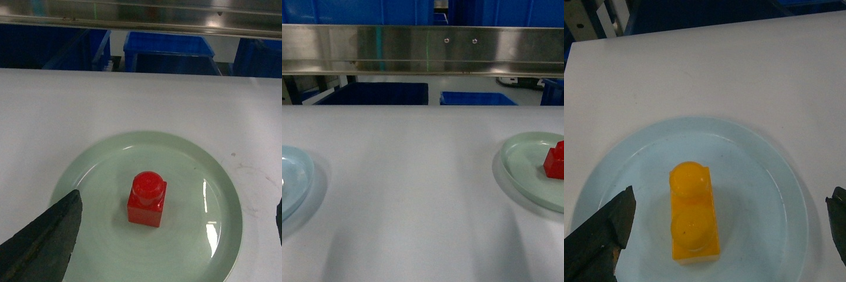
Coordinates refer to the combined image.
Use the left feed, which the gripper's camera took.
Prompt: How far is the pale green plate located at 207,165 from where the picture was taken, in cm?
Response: 26.7 centimeters

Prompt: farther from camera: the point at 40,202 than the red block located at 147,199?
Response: yes

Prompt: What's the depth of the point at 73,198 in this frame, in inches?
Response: 3.7 inches

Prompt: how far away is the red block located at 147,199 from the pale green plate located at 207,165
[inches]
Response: 4.1 inches

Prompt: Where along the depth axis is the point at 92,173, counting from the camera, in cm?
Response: 26.5 centimeters

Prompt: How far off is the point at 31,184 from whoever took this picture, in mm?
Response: 260 millimeters

